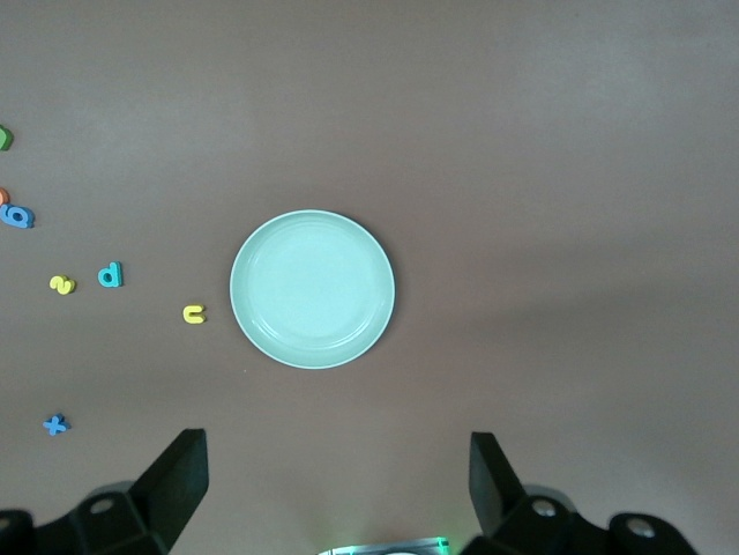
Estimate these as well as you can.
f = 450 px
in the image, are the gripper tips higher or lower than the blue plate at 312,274 Lower.
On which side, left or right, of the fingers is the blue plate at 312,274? left
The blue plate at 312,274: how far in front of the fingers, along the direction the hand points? 39.8 cm forward.
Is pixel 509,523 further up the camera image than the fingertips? No.
